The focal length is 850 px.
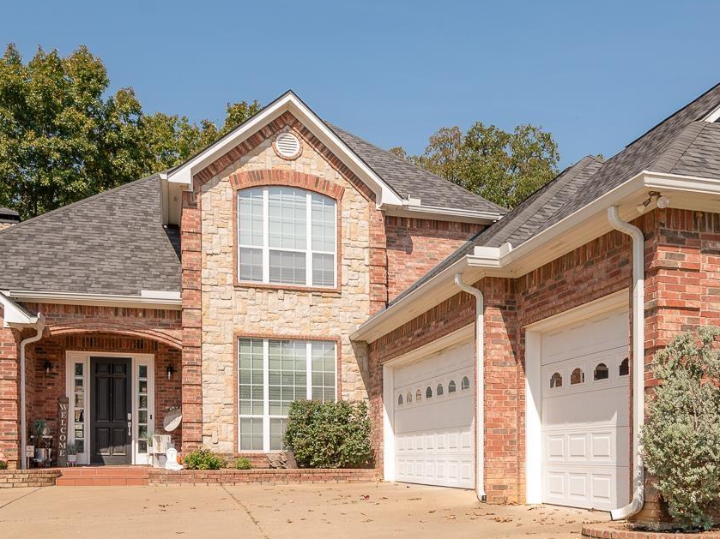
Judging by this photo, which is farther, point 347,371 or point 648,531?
point 347,371

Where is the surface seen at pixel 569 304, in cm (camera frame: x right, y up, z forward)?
(264, -45, 1041)

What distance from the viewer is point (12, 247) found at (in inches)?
850

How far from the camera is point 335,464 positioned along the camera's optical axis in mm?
18376

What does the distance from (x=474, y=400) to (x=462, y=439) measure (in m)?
1.28

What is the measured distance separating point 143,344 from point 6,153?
16.1m

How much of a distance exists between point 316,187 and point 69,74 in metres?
18.5

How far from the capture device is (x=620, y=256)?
9265 mm

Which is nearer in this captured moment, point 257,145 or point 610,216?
point 610,216

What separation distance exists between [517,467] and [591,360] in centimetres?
217

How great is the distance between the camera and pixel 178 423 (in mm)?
20057

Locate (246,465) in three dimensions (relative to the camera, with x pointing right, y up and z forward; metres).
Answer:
(-2.37, -4.26, 18.39)

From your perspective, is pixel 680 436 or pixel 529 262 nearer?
pixel 680 436

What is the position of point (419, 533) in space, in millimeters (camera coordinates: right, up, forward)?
(647, -2839, 8880)

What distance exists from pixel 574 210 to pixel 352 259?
10.3m

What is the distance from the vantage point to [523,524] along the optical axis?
926cm

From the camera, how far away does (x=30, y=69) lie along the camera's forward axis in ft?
115

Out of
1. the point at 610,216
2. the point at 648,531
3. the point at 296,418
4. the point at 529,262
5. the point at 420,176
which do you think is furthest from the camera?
the point at 420,176

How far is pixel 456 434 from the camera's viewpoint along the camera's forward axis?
45.5ft

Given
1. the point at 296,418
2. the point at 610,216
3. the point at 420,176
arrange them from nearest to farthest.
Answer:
the point at 610,216 < the point at 296,418 < the point at 420,176

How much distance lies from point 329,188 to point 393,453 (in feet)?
21.2

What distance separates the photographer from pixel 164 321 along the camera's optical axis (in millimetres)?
20225

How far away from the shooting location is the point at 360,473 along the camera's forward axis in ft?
58.5
